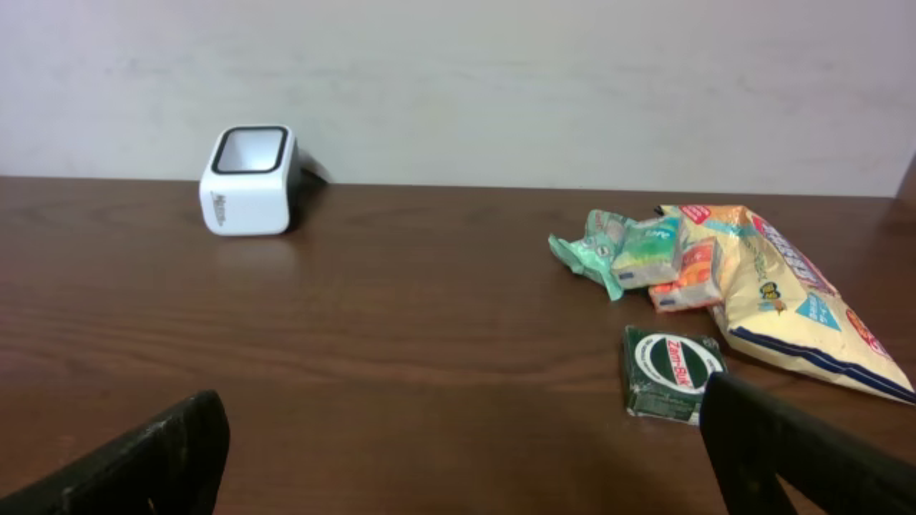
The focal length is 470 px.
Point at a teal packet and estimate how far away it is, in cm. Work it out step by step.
Position in the image: (587, 255)
Opposite edges: (551, 248), (614, 256)
Apparent span = sqrt((614 - 551)^2 + (256 - 248)^2) = 64 px
Actual span ≈ 5.7 cm
Distance from the camera = focal length * actual span / apparent span = 470 * 5.7 / 64 = 41.9 cm
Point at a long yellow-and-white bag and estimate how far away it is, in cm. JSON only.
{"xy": [787, 321], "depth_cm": 31.0}
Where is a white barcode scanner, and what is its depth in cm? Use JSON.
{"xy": [252, 173], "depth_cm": 47.6}
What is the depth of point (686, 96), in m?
0.552
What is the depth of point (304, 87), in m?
0.560
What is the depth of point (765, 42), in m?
0.520
